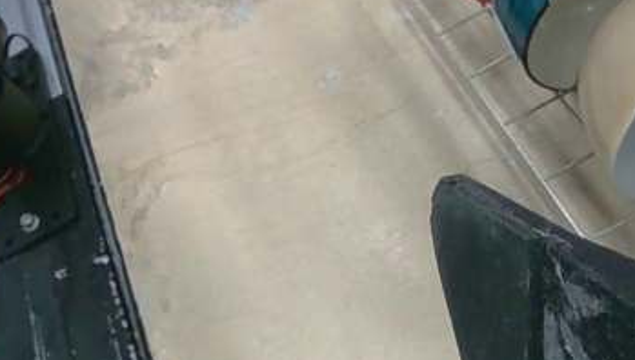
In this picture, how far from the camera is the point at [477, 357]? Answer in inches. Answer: About 5.3 in.
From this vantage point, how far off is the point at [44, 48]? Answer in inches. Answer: About 25.9 in.
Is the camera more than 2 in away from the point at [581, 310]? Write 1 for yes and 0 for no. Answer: 1
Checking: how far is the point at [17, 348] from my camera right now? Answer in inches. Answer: About 20.1 in.
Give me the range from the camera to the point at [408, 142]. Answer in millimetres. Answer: About 501 mm.
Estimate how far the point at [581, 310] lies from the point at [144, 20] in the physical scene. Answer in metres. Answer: About 0.588 m.
